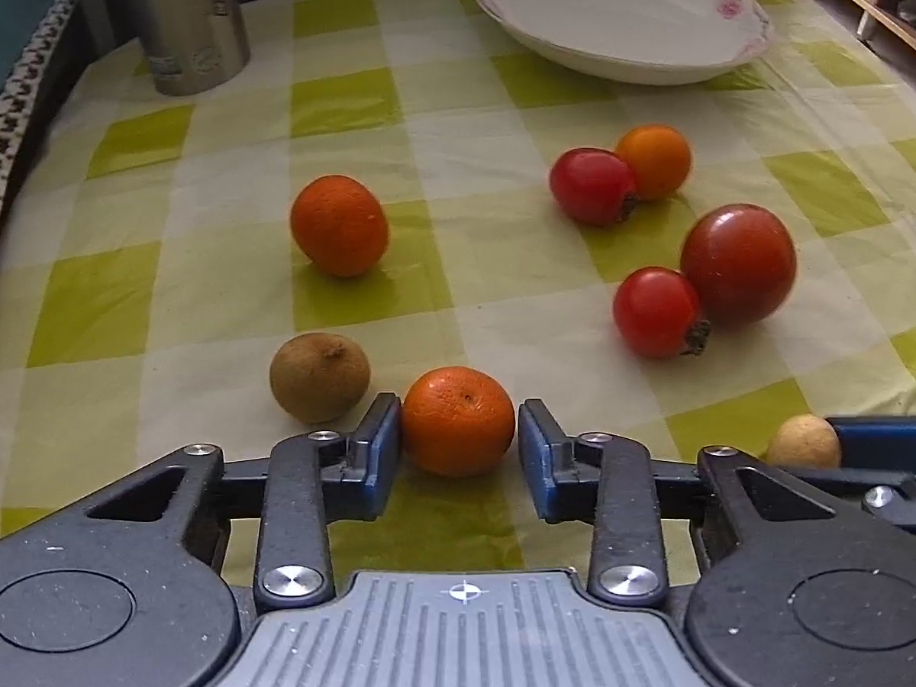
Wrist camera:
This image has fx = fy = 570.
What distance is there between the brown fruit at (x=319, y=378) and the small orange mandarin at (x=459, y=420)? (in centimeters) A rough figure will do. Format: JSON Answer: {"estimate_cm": 4}
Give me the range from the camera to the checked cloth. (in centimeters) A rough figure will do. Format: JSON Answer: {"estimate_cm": 27}
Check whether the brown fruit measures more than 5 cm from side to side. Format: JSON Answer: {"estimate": false}
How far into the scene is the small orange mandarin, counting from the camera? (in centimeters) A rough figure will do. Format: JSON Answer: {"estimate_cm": 14}
